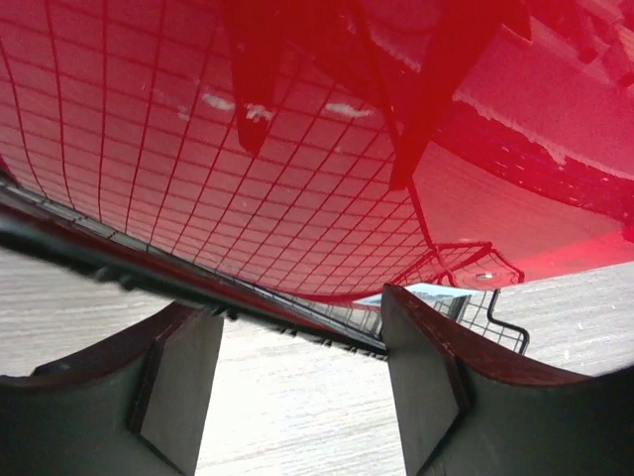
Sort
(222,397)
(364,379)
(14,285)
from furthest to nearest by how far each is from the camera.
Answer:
1. (364,379)
2. (222,397)
3. (14,285)

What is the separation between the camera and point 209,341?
11.8 centimetres

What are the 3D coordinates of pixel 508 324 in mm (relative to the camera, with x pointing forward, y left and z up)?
(357, -159, -72)

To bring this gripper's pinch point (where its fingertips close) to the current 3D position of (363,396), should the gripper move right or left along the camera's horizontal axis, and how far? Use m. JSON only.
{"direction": "right", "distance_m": 0.040}

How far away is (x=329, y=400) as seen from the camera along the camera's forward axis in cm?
30.1

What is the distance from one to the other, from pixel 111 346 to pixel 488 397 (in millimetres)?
72

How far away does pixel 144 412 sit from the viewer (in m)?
0.071

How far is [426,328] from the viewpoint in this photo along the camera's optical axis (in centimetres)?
9.8

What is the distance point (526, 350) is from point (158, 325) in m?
0.348

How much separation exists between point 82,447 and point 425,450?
63 mm

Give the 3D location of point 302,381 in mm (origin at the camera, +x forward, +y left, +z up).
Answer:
(294, 10, -98)

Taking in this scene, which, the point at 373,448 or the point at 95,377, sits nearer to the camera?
the point at 95,377

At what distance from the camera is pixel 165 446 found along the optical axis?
8.3 centimetres

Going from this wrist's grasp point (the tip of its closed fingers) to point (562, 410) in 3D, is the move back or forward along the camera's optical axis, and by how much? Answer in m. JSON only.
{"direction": "back", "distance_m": 0.103}

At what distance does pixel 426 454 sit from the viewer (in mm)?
86

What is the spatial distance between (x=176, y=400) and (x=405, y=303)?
63mm

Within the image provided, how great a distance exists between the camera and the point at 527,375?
6.6cm

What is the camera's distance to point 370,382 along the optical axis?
1.024ft

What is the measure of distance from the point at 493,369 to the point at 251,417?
243 mm

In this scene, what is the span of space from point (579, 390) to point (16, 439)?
5.9 centimetres

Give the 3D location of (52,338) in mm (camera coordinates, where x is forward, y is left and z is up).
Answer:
(241, 152, -58)

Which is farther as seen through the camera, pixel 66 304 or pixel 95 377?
pixel 66 304

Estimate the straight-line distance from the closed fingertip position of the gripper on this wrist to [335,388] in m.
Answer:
0.177

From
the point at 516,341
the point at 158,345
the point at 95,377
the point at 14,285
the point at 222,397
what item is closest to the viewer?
the point at 95,377

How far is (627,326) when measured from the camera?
0.407m

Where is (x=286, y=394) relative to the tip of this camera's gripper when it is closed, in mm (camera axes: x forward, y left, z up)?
(141, 14, -87)

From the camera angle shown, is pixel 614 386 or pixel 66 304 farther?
pixel 66 304
